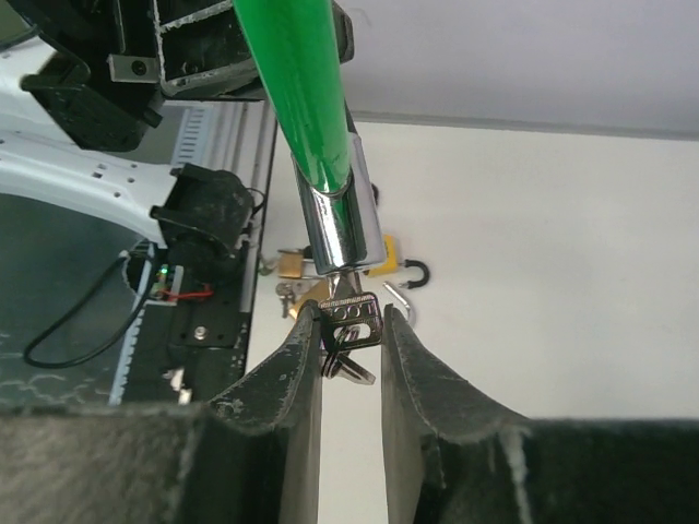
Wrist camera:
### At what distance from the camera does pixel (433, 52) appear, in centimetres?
It's roughly 65.0 centimetres from the lens.

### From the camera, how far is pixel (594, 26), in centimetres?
It's roughly 60.2 centimetres from the lens.

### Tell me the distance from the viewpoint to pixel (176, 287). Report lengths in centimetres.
I'd estimate 53.8 centimetres.

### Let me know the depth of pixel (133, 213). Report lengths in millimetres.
Approximately 428 millimetres.

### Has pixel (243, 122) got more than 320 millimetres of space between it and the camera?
Yes

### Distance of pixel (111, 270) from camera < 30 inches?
Yes

